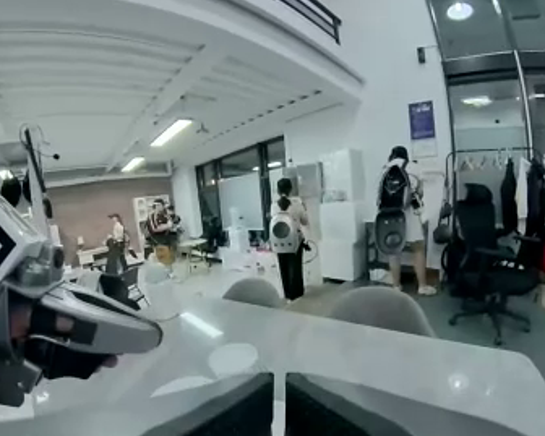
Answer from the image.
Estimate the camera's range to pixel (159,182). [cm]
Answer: 547.9
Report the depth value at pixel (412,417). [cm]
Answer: 26.1
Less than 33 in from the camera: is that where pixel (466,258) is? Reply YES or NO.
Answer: NO
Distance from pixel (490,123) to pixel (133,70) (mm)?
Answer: 3972
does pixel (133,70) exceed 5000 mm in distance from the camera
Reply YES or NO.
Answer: NO
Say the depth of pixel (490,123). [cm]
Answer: 222.8
